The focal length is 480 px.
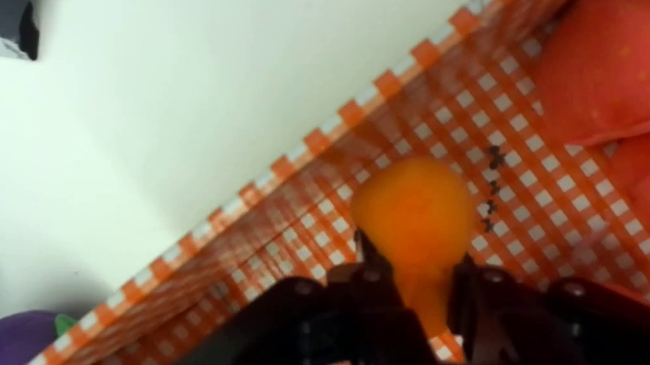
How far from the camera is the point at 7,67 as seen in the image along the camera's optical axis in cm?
21.9

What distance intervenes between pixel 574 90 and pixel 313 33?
0.344 ft

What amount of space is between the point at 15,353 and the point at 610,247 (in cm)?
25.2

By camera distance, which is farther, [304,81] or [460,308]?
[304,81]

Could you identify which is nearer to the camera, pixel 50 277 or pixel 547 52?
pixel 547 52

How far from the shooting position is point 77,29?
0.703 feet

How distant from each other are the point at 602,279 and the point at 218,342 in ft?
0.597

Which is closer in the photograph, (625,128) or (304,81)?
(625,128)

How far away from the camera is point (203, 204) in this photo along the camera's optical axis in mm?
221

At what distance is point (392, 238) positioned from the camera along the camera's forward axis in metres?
0.148

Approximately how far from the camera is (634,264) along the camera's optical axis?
0.682 feet

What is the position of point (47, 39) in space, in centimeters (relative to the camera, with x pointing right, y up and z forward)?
(-12.6, 6.5, 21.6)

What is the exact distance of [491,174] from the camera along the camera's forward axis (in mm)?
208

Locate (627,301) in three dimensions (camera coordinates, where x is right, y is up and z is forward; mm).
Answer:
(73, -29, 116)

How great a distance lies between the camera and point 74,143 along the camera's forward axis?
0.726ft

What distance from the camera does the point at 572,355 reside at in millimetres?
90

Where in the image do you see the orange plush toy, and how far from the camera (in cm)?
[413, 204], 15.3 cm

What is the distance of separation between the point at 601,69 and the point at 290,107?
0.118 meters
